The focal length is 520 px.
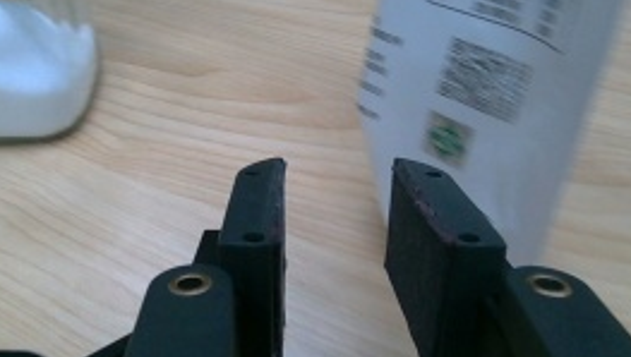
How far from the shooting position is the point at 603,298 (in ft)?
0.570

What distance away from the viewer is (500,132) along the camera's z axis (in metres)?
0.125

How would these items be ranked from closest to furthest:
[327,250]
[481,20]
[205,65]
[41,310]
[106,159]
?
[481,20], [41,310], [327,250], [106,159], [205,65]

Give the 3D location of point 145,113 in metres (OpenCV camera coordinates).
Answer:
(-0.076, -0.029, 0.229)

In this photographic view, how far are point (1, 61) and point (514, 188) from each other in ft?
0.605

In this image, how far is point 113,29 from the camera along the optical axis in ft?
0.926

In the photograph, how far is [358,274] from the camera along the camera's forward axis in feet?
0.568

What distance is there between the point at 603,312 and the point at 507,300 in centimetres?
1.1

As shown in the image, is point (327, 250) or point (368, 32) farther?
point (368, 32)

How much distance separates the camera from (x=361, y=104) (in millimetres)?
156

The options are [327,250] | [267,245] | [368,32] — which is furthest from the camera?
[368,32]

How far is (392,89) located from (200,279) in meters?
0.091

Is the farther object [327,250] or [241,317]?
[327,250]

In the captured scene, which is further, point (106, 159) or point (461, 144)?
point (106, 159)

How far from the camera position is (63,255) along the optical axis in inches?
6.71

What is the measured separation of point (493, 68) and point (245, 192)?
6.7 cm

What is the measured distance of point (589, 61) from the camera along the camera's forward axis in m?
0.102

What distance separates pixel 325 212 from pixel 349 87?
86mm

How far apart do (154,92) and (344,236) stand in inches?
4.70

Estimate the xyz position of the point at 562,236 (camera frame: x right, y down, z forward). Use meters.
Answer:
(0.090, 0.021, 0.193)

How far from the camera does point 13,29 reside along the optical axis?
0.628 feet

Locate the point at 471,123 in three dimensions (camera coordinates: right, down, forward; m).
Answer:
(0.038, -0.013, 0.130)

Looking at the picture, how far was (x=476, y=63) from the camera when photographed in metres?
0.125
